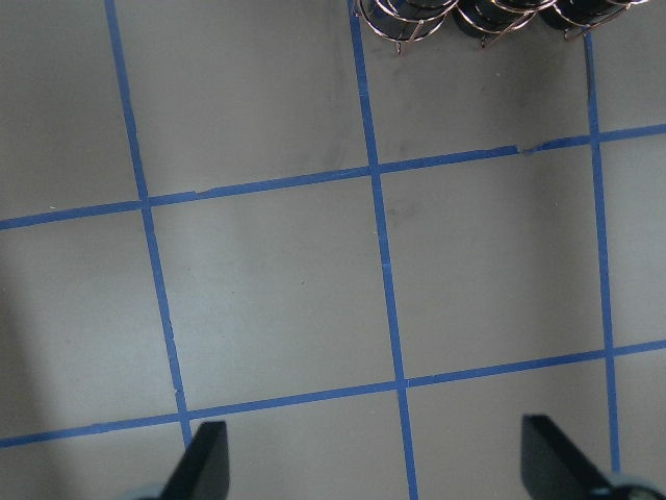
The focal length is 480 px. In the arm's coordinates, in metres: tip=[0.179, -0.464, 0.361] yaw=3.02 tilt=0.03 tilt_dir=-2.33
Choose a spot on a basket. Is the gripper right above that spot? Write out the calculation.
Basket: pixel (490, 16)
Where the gripper would land: (341, 281)
Error right in the image ≈ 0.135 m
Error up in the image ≈ 0.247 m
Image right, in the arm's axes = (cos(yaw), sin(yaw)) = (cos(3.02), sin(3.02)) = (-0.993, 0.121)
Image up, in the arm's axes = (-sin(yaw), cos(yaw)) = (-0.121, -0.993)
Move = error right × image right + error up × image up = 0.135 × (-0.993, 0.121) + 0.247 × (-0.121, -0.993) = (-0.164, -0.229) m
New position = tip + move = (0.179, -0.464) + (-0.164, -0.229) = (0.015, -0.693) m
Length of the move = √((-0.164)² + (-0.229)²) = 0.282 m
Lined up (within 0.02 m)? 0.282 ≥ 0.02, so no
